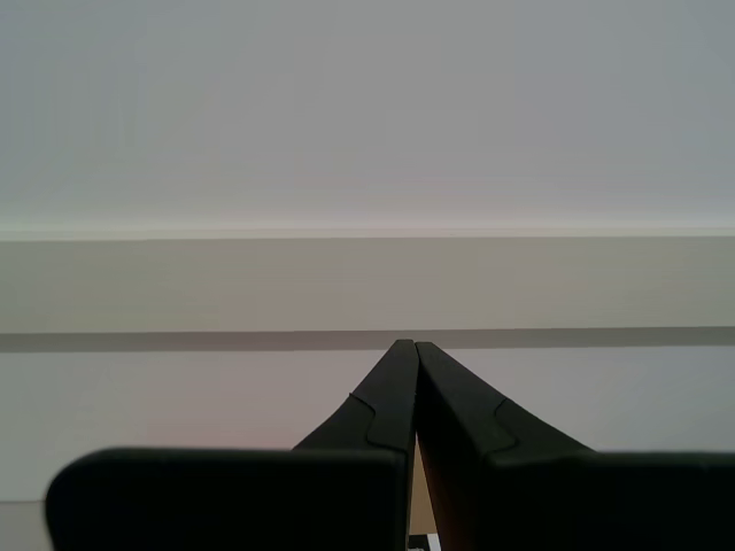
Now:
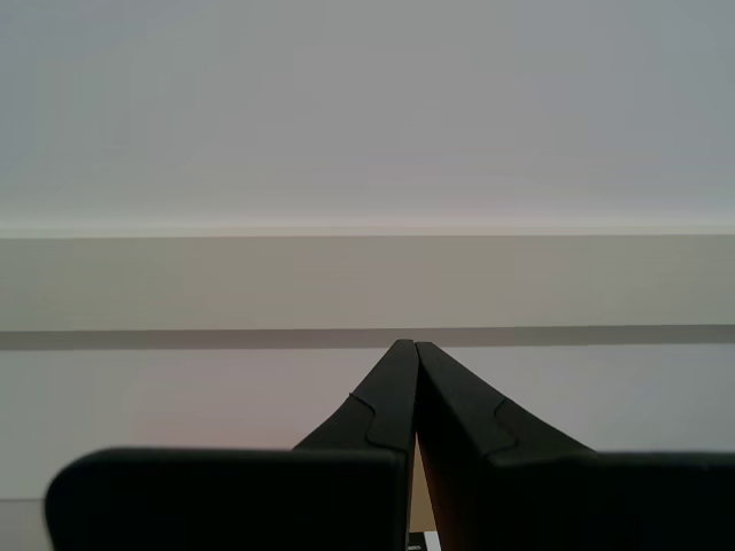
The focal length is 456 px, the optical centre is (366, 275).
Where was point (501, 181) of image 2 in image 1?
out of view
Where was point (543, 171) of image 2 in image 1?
out of view
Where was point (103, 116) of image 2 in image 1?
out of view
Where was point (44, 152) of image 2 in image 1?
out of view
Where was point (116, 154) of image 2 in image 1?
out of view
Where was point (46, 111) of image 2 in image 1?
out of view
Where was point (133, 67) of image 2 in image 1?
out of view
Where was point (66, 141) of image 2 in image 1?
out of view
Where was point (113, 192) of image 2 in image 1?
out of view
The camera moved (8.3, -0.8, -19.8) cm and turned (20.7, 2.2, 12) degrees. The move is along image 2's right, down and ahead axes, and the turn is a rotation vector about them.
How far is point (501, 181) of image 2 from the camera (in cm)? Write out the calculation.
Match in image 1: out of view, so can't triangulate
Depth ≈ 31.7 cm
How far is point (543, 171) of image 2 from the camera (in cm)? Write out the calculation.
Match in image 1: out of view, so can't triangulate
Depth ≈ 31.6 cm
